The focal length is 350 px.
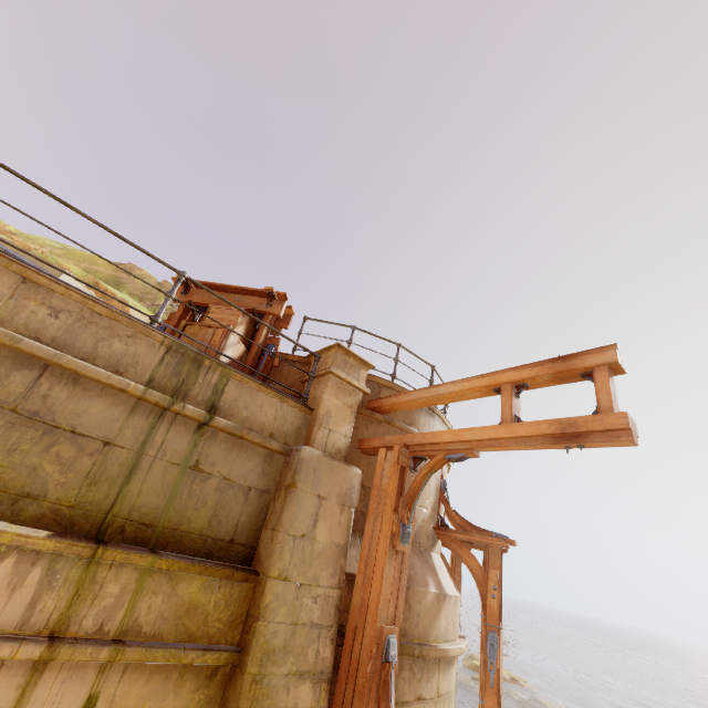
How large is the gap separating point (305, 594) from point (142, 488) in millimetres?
2135

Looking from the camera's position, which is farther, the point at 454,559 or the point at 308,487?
the point at 454,559

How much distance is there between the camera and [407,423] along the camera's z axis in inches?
253

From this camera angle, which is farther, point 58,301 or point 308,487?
point 308,487

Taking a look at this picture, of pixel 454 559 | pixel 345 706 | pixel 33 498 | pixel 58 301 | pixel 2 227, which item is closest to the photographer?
pixel 33 498

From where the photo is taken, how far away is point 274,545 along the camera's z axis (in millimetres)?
4008

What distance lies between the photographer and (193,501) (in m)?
3.91

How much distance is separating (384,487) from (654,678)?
86998 millimetres

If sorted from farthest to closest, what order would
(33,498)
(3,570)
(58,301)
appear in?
(58,301) → (33,498) → (3,570)

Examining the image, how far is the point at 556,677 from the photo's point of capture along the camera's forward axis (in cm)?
3872

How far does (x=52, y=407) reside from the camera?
331cm

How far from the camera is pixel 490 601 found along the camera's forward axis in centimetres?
555

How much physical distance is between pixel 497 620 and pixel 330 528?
127 inches

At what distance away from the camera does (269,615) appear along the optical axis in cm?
365

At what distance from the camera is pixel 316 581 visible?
413 centimetres

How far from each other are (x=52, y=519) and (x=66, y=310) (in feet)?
6.45

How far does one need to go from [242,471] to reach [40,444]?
1.97 meters

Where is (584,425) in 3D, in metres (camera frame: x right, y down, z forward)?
(2.26, 0.70, 3.46)

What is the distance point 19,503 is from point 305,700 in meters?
3.32

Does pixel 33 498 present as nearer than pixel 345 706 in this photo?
Yes

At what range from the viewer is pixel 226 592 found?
3.73 metres

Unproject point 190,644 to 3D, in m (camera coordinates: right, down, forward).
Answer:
(-1.57, 2.79, 3.40)

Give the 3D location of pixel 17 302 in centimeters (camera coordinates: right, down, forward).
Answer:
(-317, -48, 333)
